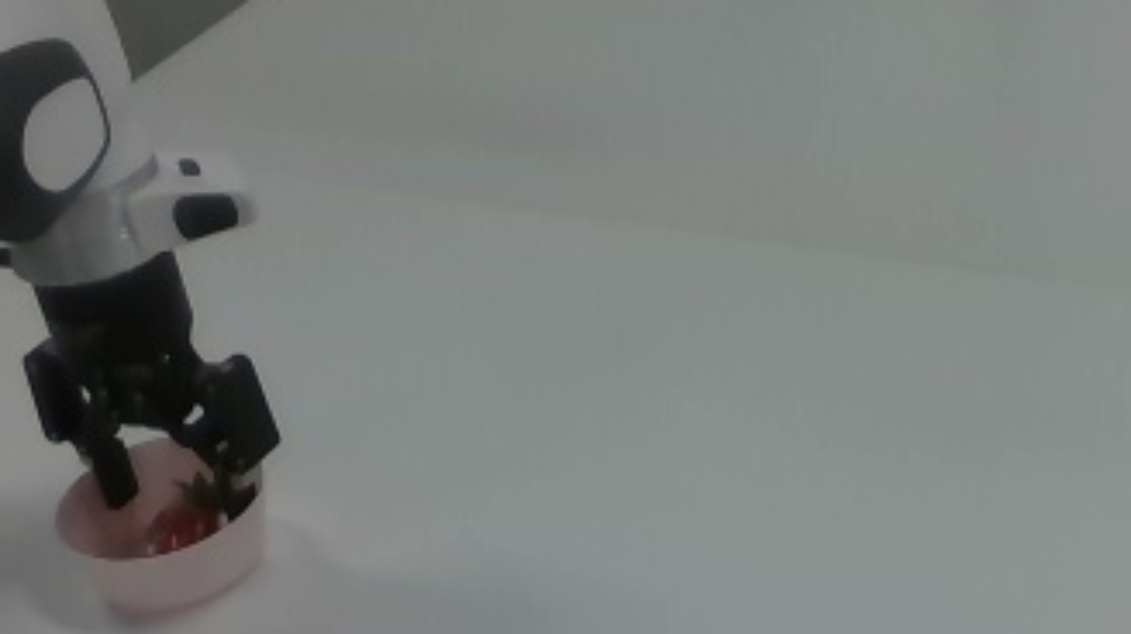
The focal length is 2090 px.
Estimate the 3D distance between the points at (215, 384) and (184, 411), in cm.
4.7
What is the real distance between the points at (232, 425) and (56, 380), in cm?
12.3
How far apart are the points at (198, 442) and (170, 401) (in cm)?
2.7
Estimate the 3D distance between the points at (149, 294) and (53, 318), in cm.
5.3
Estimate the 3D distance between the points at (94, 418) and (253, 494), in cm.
9.8
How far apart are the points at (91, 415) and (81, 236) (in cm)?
13.9
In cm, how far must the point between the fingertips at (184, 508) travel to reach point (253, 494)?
5.8
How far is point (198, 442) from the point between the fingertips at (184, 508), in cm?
7.3
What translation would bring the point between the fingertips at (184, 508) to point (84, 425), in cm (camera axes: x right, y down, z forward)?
-5.0, -4.9, -2.7
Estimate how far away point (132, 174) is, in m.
1.080
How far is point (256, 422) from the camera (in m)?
1.150
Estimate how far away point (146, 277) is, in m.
1.106
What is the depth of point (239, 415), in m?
1.132
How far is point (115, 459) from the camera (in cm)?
121.1
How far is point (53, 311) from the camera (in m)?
1.107
